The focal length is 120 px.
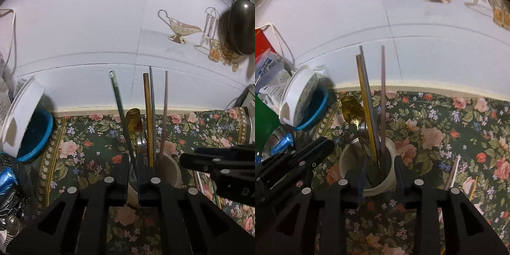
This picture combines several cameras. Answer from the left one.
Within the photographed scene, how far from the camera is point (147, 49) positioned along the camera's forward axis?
246 mm

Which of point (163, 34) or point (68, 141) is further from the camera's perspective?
point (68, 141)

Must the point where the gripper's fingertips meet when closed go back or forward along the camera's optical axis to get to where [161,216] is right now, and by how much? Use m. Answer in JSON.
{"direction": "back", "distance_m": 0.080}

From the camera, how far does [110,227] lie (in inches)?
6.56

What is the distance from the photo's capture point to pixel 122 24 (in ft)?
0.63

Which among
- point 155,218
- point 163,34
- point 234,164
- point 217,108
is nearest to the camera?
point 234,164

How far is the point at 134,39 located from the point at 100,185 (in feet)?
0.94

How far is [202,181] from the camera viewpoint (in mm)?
242

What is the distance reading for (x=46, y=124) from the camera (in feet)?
0.88

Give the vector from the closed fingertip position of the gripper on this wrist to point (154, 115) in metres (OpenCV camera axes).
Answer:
(0.032, -0.051, 0.040)

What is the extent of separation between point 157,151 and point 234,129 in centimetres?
40.9

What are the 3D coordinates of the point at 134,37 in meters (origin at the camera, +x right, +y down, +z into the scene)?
(0.013, -0.207, 0.220)

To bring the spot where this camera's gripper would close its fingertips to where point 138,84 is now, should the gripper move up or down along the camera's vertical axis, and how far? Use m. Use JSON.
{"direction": "up", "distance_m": 0.152}

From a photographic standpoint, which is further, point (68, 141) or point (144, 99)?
point (144, 99)

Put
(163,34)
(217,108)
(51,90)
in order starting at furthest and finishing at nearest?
(217,108) → (51,90) → (163,34)

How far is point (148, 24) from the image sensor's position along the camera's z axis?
198 mm

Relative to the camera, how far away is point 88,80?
11.23 inches

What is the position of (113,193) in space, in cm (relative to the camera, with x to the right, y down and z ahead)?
(-1.0, 4.4, 7.1)

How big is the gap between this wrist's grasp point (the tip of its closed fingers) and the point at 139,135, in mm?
52

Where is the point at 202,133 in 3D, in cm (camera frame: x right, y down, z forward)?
(26.5, 2.0, 36.9)

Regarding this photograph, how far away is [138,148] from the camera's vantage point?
17.8cm

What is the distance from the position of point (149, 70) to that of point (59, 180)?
346 millimetres

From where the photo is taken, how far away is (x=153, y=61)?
0.27 m

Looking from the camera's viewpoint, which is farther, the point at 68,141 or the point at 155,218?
the point at 68,141

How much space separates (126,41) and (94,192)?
0.943ft

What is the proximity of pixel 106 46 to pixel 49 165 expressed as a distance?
31.3cm
